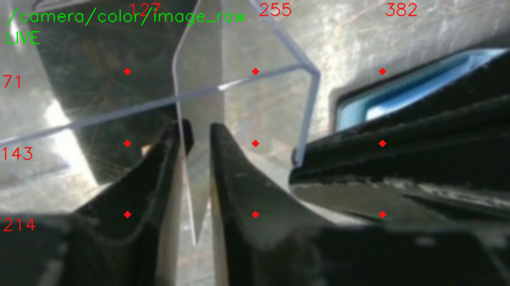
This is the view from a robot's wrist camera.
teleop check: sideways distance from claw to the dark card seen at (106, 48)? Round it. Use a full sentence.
Centering the tool tip on the dark card seen at (106, 48) calls for a sideways translation of 3 cm to the left.
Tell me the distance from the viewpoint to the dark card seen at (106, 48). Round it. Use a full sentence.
The range from the camera to the dark card seen at (106, 48) is 15 cm.
